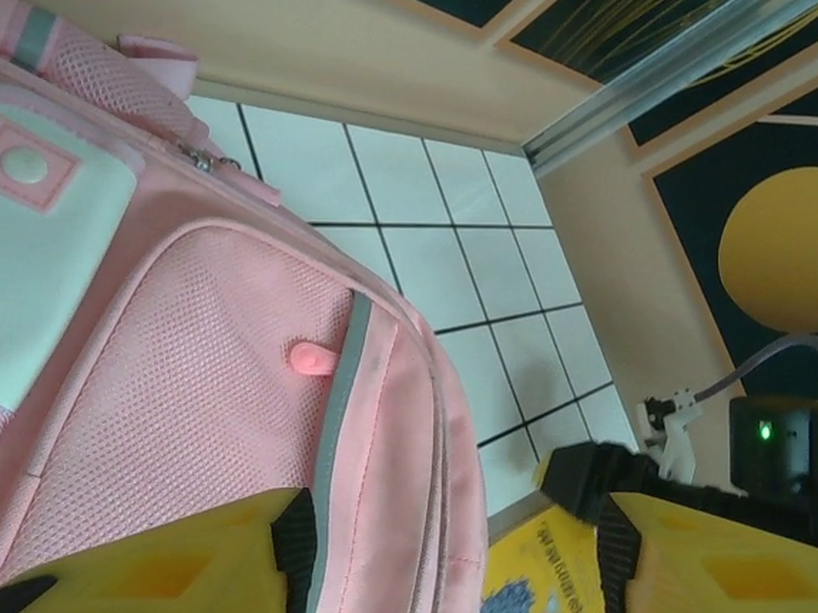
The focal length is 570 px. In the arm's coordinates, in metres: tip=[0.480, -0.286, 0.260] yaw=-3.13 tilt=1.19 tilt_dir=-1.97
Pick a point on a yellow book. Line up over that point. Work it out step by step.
Yellow book: pixel (543, 596)
Spot straight below the gripper: (54, 606)
Gap right in the image ≈ 0.326 m
Gap up in the image ≈ 0.025 m
Image right, in the arm's axes = (cos(yaw), sin(yaw)) = (cos(-3.13), sin(-3.13)) = (-1.000, -0.012)
Image up, in the arm's axes = (-sin(yaw), cos(yaw)) = (0.012, -1.000)
Move = gap right * image right + gap up * image up = 0.326 * (-1.000, -0.012) + 0.025 * (0.012, -1.000) = (-0.326, -0.029) m
Goal = tip + move = (0.480, -0.286) + (-0.326, -0.029) = (0.154, -0.315) m
Distance to move = sqrt((-0.326)^2 + (-0.029)^2) = 0.327 m
Lined up before the move (within 0.02 m)? 0.327 >= 0.02, so no
